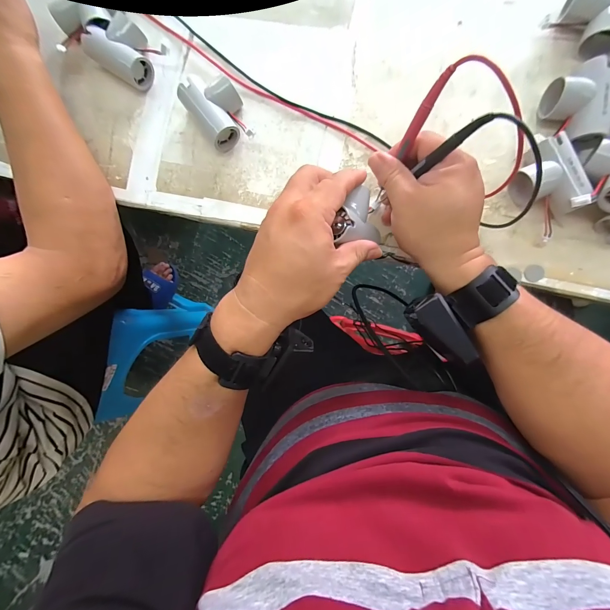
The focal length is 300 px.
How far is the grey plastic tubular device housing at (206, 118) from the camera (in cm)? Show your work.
Edges: (189, 75), (236, 144)
True size ≈ 9.3 cm
Size in the image = √((236 - 189)² + (144 - 75)²) = 83 px
Distance from the camera = focal length · true size / size in the image = 300 · 9.3 / 83 = 33.6 cm
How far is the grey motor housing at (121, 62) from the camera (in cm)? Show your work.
Edges: (81, 35), (153, 81)
True size ≈ 9.9 cm
Size in the image = √((153 - 81)² + (81 - 35)²) = 85 px
Distance from the camera = focal length · true size / size in the image = 300 · 9.9 / 85 = 34.9 cm
